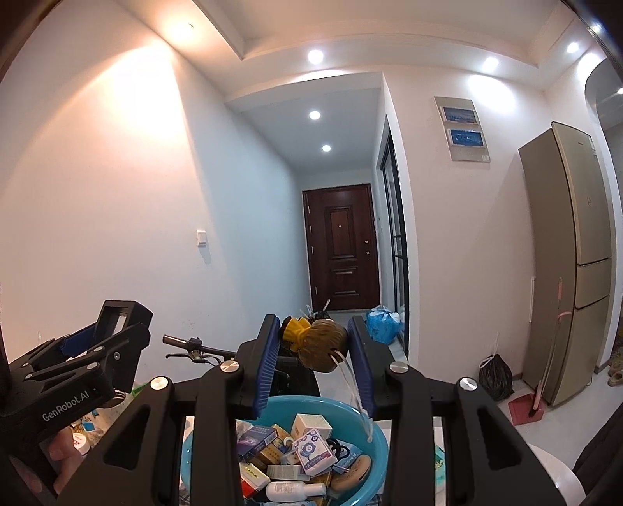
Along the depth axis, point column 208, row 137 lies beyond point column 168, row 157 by 0.4 meters.
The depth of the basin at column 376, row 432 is 0.3 meters.
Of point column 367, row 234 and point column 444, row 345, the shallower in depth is point column 444, row 345.
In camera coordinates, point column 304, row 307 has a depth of 3.6 meters.
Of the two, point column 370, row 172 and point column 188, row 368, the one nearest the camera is point column 188, row 368.
